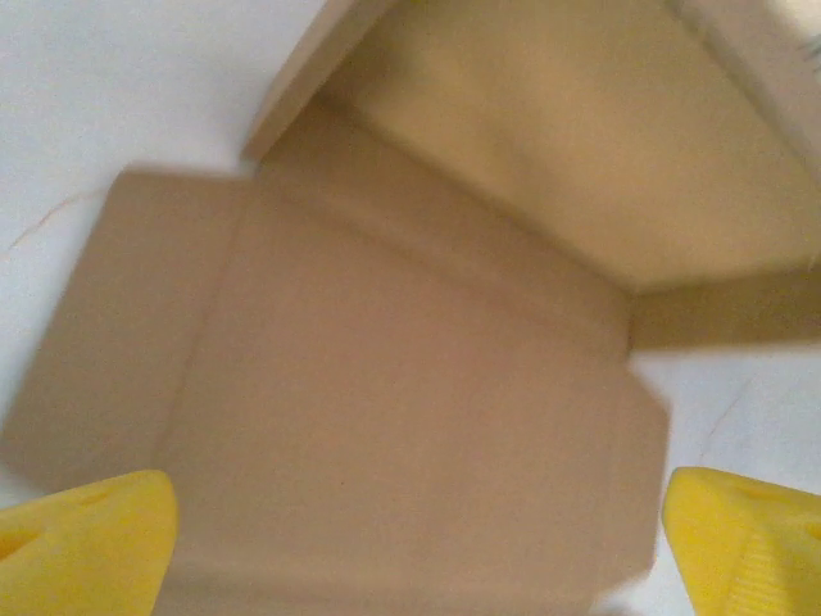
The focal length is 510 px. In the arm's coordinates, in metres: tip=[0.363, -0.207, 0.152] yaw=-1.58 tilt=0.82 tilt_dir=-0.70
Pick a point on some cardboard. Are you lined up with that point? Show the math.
Cardboard: at (382, 439)
Spot straight below the gripper: (232, 437)
Error right in the image ≈ 0.070 m
Error up in the image ≈ -0.005 m
Image right, in the arm's axes = (cos(yaw), sin(yaw)) = (cos(-1.58), sin(-1.58)) = (-0.009, -1.000)
Image up, in the arm's axes = (-sin(yaw), cos(yaw)) = (1.000, -0.009)
Move = error right × image right + error up × image up = 0.070 × (-0.009, -1.000) + (-0.005) × (1.000, -0.009) = (-0.006, -0.070) m
New position = tip + move = (0.363, -0.207) + (-0.006, -0.070) = (0.357, -0.277) m
Distance to move = √((-0.006)² + (-0.070)²) = 0.070 m
Lined up (within 0.02 m)? 0.070 ≥ 0.02, so no
